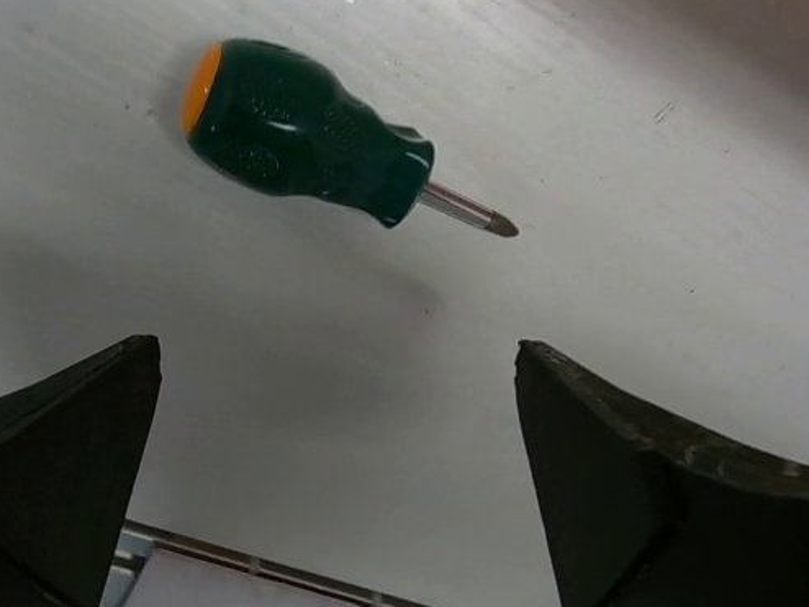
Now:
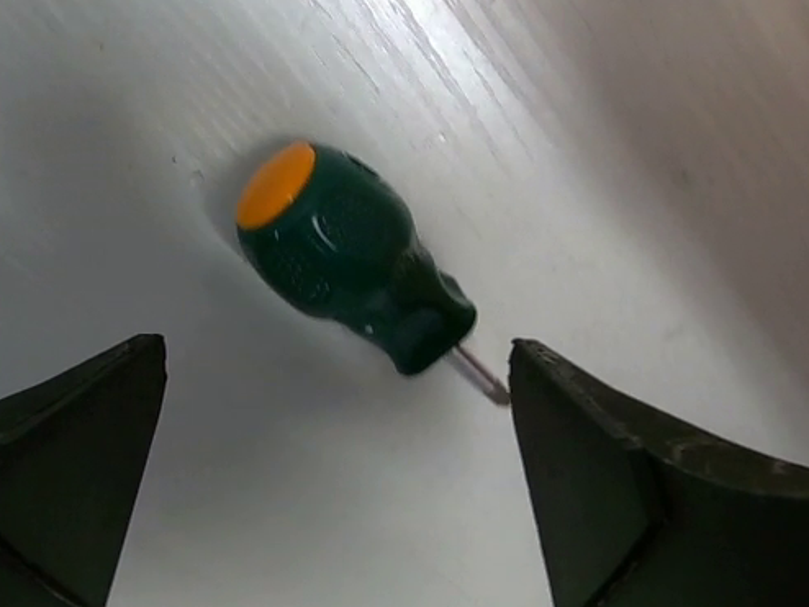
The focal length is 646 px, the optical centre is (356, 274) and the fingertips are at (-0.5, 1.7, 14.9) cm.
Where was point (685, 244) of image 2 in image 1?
[638, 15]
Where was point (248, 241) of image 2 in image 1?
[194, 145]
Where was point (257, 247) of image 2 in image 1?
[202, 145]
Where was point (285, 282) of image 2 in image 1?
[242, 170]
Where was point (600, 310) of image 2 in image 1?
[574, 112]
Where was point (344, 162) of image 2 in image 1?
[248, 46]
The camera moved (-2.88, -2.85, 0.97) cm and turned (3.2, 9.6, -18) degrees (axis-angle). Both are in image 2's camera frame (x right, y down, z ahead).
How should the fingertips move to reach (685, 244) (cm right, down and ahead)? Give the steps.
Same point in image 1: (638, 15)
Lens distortion: small
Corrected for the turn = (638, 15) rotated by (-3.2, -9.6, 18) degrees = (569, 145)
Disparity in x = 569 − 685 = -116 px
Pixels from centre = 569 − 356 = 213 px
Depth = (focal length × move right − pixels from centre × move ahead) ÷ disparity = (646 × (-2.88) − 213 × 0.97) ÷ (-116) = (-1860.48 − 206.61) ÷ (-116) = -2067.09 ÷ (-116) = 17.8 cm
Right of the camera = (x − centre x) × depth ÷ focal length = (685 − 356) × 17.8 ÷ 646 = 9.1 cm
Down from the camera = (y − centre y) × depth ÷ focal length = (244 − 274) × 17.8 ÷ 646 = -0.8 cm
Offset = (right, down, depth) − fingertips = (9.1, -0.8, 17.8) − (-0.5, 1.7, 14.9) = (9.6, -2.5, 2.9) cm
Between the fingers? no
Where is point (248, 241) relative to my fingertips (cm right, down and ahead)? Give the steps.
Same point in image 1: (194, 145)
Lens distortion: small
Corrected for the turn = (194, 145) rotated by (-3.2, -9.6, 18) degrees = (123, 113)
Disparity in y = 113 − 241 = -128 px
Pixels from centre = 113 − 274 = -161 px
Depth = (focal length × move down − pixels from centre × move ahead) ÷ disparity = (646 × (-2.85) − (-161) × 0.97) ÷ (-128) = (-1841.1 − (-156.17)) ÷ (-128) = -1684.93 ÷ (-128) = 13.2 cm
Right of the camera = (x − centre x) × depth ÷ focal length = (248 − 356) × 13.2 ÷ 646 = -2.2 cm
Down from the camera = (y − centre y) × depth ÷ focal length = (241 − 274) × 13.2 ÷ 646 = -0.7 cm
Offset = (right, down, depth) − fingertips = (-2.2, -0.7, 13.2) − (-0.5, 1.7, 14.9) = (-1.7, -2.4, -1.7) cm
Between the fingers? no
